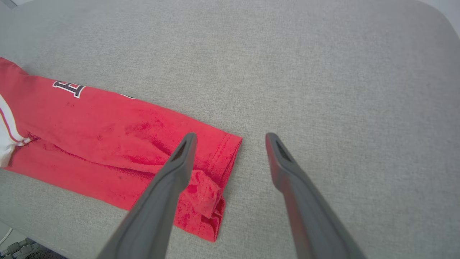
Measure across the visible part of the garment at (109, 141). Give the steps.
Real size ~ 13.0 cm
Edges: (91, 196), (126, 96)
Apparent size = sqrt((126 - 91)**2 + (196 - 96)**2) = 106 px
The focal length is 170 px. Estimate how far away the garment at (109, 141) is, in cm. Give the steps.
Depth = focal length * real size / apparent size = 170 * 13.0 / 106 = 20.8 cm
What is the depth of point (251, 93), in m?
0.224
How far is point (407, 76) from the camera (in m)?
0.217
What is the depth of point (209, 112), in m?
0.221
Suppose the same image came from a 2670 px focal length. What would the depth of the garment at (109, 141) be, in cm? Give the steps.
Depth = focal length * real size / apparent size = 2670 * 13.0 / 106 = 327.5 cm
